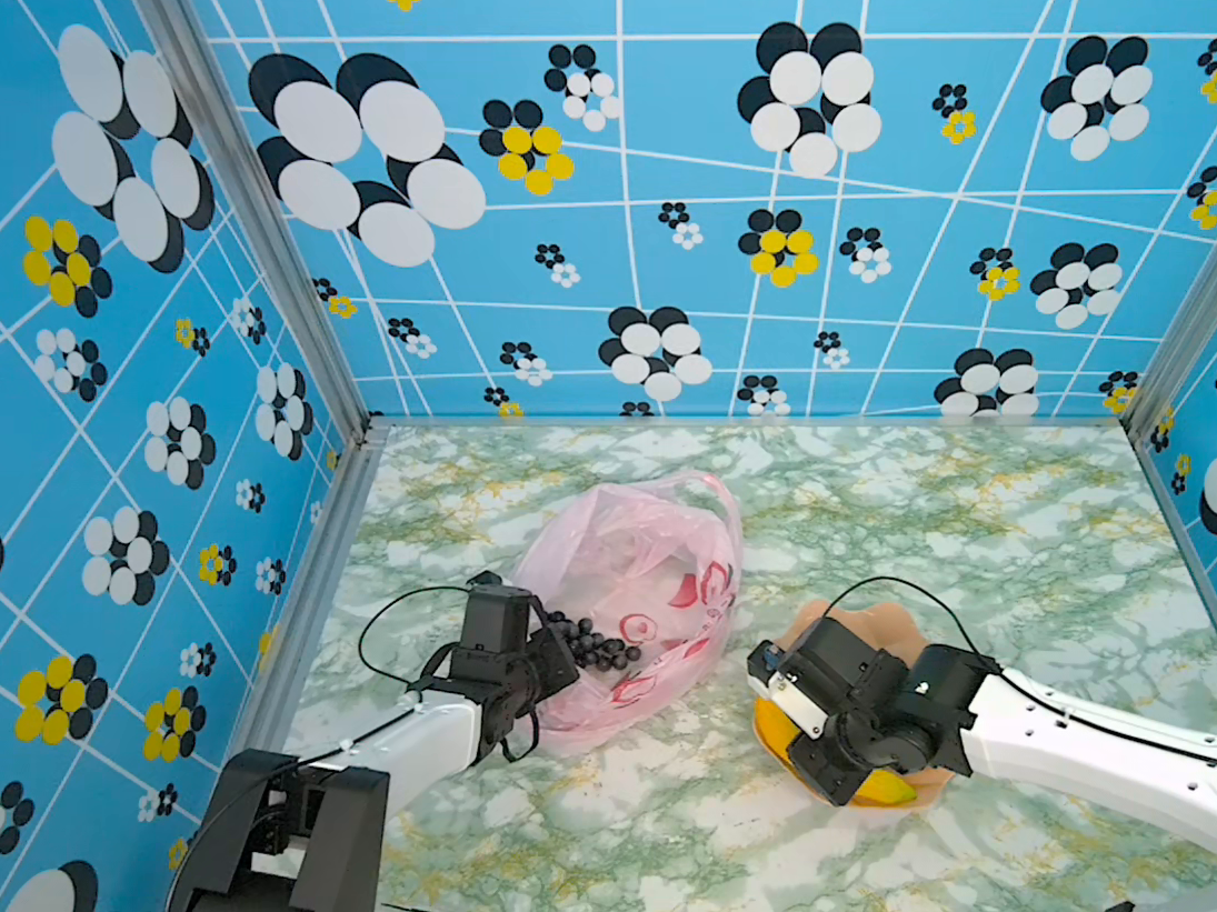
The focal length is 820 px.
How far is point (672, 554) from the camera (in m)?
1.06
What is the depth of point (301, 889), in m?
0.44
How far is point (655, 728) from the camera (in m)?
0.93
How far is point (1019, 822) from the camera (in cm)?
86.0
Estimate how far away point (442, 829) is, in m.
0.85
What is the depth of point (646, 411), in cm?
126.3
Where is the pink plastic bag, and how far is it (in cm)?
(654, 562), 105.1 cm
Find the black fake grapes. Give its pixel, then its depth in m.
(590, 649), 0.951 m
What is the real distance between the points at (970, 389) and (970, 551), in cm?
28.1
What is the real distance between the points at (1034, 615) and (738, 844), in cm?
46.7
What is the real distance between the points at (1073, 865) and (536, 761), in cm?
57.2
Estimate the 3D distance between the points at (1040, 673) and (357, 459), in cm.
98.9
